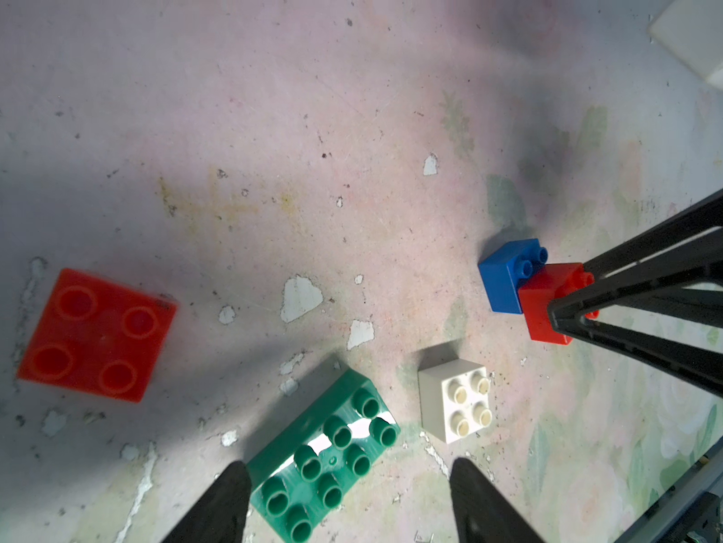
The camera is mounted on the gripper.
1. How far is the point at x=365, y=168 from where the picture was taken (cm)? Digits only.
15.0
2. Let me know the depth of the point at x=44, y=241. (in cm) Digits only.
9.5
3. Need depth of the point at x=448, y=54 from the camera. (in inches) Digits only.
6.9
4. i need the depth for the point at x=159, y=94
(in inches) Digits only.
4.4
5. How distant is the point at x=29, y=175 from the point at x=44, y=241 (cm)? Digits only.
2.0
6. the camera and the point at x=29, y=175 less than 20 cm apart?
yes
